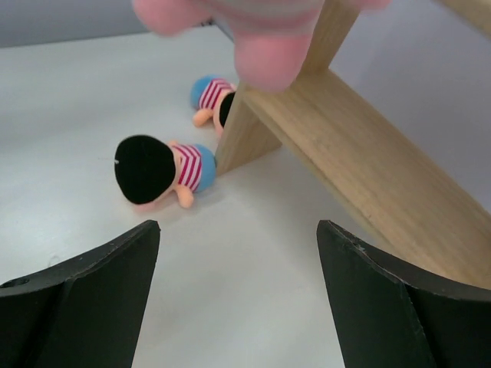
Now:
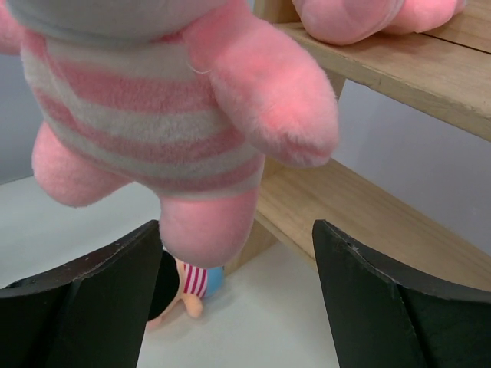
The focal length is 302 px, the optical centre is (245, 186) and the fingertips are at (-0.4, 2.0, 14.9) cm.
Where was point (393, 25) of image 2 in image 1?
out of view
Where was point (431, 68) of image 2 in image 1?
out of view
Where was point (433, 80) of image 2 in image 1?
out of view
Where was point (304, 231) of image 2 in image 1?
[305, 137]
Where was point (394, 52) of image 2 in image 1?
out of view
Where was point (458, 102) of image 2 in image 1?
out of view
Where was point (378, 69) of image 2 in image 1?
out of view
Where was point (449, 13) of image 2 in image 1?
out of view
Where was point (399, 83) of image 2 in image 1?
out of view
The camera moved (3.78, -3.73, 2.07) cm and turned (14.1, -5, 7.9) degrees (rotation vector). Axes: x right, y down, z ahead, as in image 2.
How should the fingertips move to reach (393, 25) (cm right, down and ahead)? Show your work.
In image 1: out of view, so can't triangulate
Depth: about 26.3 cm
Right of the camera: about 13.1 cm
Down from the camera: about -14.2 cm
Offset = (right, down, depth) - fingertips = (13.1, -14.2, 26.3) - (-0.4, 2.0, 14.9) = (13.5, -16.2, 11.4) cm
Between the fingers? no
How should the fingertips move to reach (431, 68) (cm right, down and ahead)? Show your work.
In image 1: out of view, so can't triangulate
Depth: about 23.9 cm
Right of the camera: about 15.0 cm
Down from the camera: about -9.5 cm
Offset = (right, down, depth) - fingertips = (15.0, -9.5, 23.9) - (-0.4, 2.0, 14.9) = (15.4, -11.5, 9.0) cm
Between the fingers? no
